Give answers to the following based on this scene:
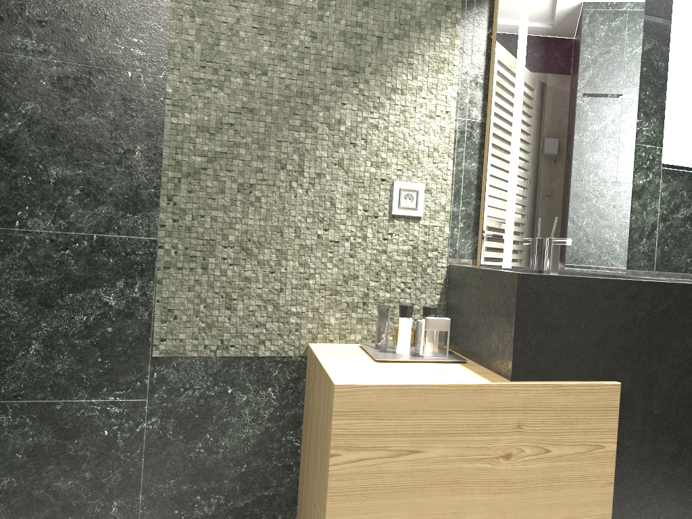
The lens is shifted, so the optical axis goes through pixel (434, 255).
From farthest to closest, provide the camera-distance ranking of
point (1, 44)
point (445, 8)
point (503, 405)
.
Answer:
point (445, 8) → point (1, 44) → point (503, 405)

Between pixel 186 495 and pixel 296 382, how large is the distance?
53 cm

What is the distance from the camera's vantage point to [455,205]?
2338 millimetres

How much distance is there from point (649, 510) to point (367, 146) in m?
1.58

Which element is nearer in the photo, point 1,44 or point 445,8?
point 1,44

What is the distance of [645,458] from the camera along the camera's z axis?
191 cm

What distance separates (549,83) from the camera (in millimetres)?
2400

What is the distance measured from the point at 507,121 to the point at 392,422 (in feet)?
4.24

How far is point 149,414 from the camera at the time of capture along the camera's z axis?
2011mm

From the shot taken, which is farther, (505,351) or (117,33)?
(117,33)

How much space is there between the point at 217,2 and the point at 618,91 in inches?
63.4

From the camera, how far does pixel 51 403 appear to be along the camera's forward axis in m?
1.92

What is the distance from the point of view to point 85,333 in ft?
6.38

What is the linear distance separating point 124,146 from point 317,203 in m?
0.66

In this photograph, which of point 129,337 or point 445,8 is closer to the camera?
point 129,337

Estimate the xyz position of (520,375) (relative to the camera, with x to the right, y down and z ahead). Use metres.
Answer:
(0.25, 0.36, 1.76)

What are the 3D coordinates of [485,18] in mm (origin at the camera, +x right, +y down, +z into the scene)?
(204, -943, 2355)

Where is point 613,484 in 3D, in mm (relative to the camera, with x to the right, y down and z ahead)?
(559, 715, 1844)

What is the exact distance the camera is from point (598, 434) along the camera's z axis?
5.97 feet

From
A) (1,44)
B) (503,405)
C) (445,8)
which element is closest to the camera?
(503,405)

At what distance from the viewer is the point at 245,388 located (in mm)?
2108

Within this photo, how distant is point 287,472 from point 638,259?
1.70 metres

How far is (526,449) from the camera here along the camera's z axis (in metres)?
1.74
